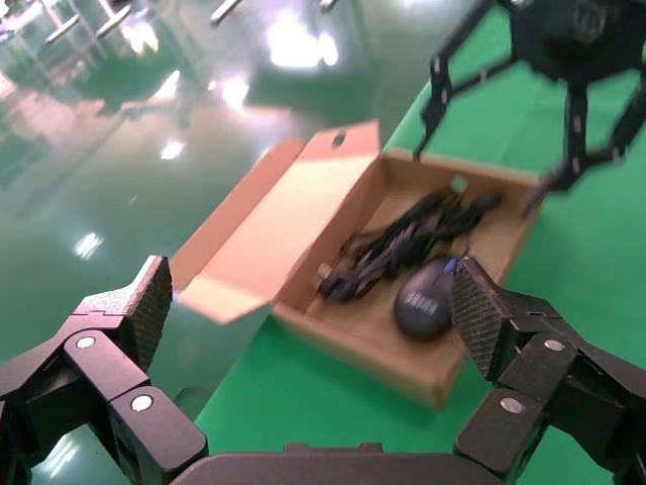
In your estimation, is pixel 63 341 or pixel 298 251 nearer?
pixel 63 341

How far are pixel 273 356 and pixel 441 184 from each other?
27.0 cm

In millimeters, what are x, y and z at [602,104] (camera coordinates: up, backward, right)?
(165, -556, 333)

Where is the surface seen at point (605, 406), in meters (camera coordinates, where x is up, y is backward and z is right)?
(-0.036, -0.100, 0.061)

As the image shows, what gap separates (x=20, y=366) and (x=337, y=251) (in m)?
0.415

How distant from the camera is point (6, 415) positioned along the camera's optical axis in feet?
0.266

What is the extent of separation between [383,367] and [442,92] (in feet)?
0.773

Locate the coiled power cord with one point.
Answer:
(406, 241)

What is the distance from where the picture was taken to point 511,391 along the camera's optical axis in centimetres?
9.1

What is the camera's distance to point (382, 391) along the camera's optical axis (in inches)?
16.07

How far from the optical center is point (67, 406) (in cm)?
9.6

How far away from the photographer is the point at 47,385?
0.094m

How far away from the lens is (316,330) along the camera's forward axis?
0.417 meters

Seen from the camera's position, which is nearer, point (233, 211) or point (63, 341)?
point (63, 341)

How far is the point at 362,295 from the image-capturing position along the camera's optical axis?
0.467m

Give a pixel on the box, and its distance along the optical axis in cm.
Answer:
(361, 349), 39.1 cm

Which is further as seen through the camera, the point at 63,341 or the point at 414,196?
the point at 414,196

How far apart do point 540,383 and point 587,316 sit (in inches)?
14.09

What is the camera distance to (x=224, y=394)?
451 millimetres
